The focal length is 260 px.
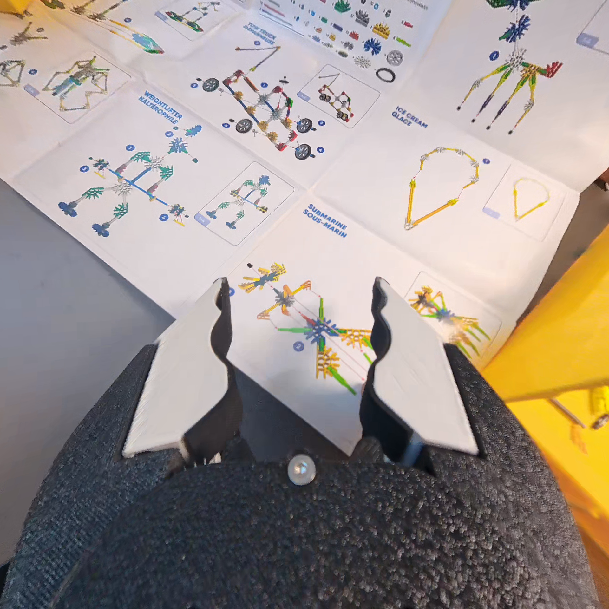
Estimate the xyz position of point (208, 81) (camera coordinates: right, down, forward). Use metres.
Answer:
(-0.091, -0.211, 0.242)

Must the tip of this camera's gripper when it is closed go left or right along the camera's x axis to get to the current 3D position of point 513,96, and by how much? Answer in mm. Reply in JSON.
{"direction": "right", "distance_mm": 181}

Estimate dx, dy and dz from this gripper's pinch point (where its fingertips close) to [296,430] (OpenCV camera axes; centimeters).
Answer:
(-0.5, 9.4, 0.9)

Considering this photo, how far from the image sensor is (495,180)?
0.221 metres

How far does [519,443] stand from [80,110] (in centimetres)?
35.6

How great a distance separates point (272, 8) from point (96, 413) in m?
0.396

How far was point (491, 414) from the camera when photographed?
6.6cm

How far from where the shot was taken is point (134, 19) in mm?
256

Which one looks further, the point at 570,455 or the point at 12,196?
the point at 12,196

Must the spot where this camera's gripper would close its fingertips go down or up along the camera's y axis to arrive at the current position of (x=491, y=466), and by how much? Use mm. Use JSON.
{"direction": "down", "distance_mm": 50}

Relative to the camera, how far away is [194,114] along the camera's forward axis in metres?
0.230

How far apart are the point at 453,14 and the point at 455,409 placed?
33.5 centimetres

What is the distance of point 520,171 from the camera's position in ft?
0.735

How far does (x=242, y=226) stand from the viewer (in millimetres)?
201

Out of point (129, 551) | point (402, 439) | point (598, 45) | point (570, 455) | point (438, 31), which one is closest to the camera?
point (129, 551)

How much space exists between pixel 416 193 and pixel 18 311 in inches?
12.10

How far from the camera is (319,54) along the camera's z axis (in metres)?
0.258

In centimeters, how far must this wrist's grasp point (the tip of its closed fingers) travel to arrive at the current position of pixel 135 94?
24.6

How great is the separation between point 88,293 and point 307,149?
0.682 ft

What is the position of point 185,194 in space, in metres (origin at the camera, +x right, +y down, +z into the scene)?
(-0.096, -0.089, 0.207)

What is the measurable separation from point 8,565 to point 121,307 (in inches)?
5.67

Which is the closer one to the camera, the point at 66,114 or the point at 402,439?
the point at 402,439

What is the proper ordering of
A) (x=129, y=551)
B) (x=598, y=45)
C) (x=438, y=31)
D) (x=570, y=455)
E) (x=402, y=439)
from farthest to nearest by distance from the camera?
(x=438, y=31) > (x=598, y=45) > (x=570, y=455) > (x=402, y=439) > (x=129, y=551)

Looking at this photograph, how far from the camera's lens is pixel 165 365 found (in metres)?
0.080

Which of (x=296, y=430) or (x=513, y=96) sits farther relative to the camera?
(x=513, y=96)

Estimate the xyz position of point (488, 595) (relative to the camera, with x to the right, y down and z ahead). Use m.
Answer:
(0.027, 0.043, 0.038)

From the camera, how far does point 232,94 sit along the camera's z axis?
0.240 m
